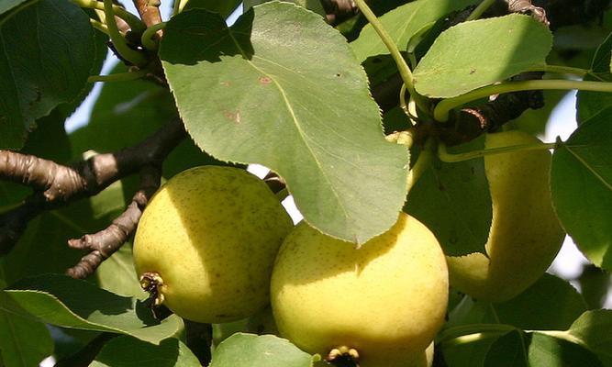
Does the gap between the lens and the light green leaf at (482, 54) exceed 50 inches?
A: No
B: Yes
A: No
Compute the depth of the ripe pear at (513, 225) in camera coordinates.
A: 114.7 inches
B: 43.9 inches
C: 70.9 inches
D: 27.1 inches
D: 27.1 inches
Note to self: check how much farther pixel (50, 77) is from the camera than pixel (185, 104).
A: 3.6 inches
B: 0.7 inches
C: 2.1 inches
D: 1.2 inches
A: 3.6 inches
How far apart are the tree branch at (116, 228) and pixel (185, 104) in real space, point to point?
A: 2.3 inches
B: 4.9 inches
B: 4.9 inches
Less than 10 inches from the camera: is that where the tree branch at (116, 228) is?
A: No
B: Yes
A: No
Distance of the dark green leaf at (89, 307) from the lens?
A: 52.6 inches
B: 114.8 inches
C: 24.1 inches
C: 24.1 inches
